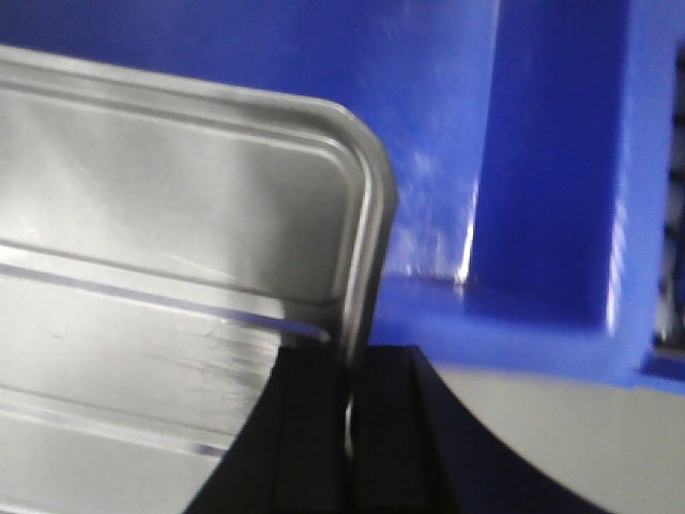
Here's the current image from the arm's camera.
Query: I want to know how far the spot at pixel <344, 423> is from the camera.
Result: 3.5 inches from the camera.
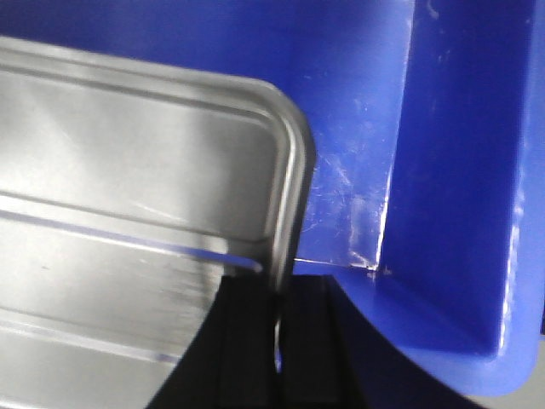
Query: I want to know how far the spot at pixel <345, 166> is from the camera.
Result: 13.5 inches from the camera.
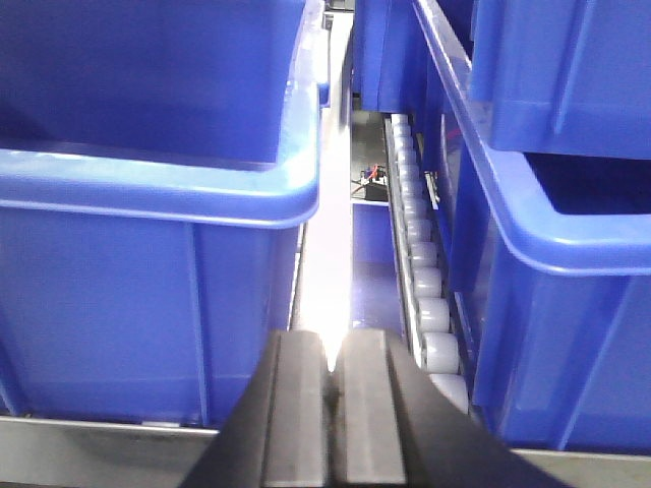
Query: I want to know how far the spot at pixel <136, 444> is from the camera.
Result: 12.0 inches from the camera.
